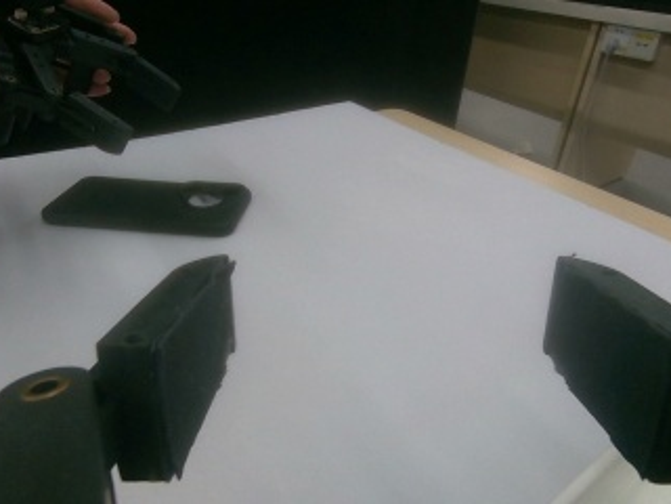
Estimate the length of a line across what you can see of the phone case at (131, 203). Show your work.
Physical span ≈ 16.9 cm
Edges: (54, 199), (244, 211)
Apparent span = sqrt((244 - 54)^2 + (211 - 199)^2) = 190 px
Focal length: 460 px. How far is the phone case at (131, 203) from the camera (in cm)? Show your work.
Depth = focal length * physical span / apparent span = 460 * 16.9 / 190 = 40.9 cm
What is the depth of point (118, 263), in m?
0.34
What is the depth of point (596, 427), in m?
0.23
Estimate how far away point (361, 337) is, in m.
0.28
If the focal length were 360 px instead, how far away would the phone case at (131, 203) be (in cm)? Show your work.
Depth = focal length * physical span / apparent span = 360 * 16.9 / 190 = 32.0 cm
